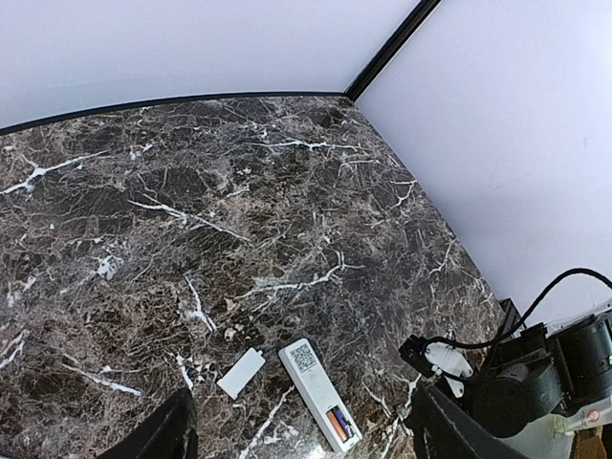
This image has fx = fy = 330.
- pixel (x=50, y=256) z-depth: 28.8 cm
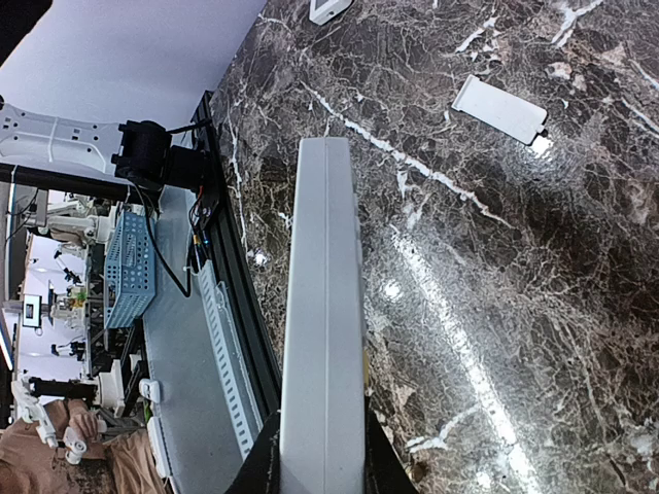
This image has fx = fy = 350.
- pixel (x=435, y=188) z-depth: 21.7 cm
